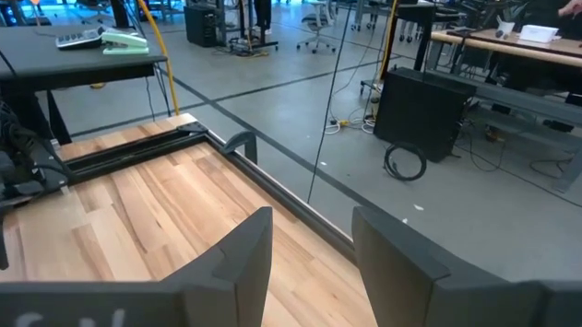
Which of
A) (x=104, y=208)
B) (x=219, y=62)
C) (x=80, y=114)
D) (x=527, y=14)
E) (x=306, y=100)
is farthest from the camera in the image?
(x=219, y=62)

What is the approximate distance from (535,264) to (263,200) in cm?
167.5

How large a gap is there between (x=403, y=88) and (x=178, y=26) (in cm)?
547.2

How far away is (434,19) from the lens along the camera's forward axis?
2.273m

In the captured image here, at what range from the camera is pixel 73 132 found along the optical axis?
94.68 inches

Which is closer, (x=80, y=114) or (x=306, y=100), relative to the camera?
(x=80, y=114)

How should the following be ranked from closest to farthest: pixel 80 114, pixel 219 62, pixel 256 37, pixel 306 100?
pixel 80 114, pixel 306 100, pixel 219 62, pixel 256 37

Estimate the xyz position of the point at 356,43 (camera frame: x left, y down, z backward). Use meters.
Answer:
(-1.205, -2.210, -5.492)

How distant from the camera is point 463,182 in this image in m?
2.087

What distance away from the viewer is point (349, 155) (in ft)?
7.650

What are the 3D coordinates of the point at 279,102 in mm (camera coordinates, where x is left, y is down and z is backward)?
(118, -646, -3168)

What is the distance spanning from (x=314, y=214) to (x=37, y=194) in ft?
1.675

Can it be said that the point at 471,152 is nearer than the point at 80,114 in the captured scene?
Yes

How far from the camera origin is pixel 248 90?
11.184 ft

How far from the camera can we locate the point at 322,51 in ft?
16.597

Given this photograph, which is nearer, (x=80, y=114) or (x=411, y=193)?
(x=411, y=193)

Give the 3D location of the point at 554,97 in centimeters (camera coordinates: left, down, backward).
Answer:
(-182.5, -46.0, -206.1)

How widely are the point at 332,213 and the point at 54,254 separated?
4.834 feet

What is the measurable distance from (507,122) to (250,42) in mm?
3780

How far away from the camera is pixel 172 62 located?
4213mm

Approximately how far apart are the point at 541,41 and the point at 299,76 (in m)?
2.464

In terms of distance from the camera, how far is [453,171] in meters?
2.201

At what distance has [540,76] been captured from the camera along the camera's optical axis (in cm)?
205.5
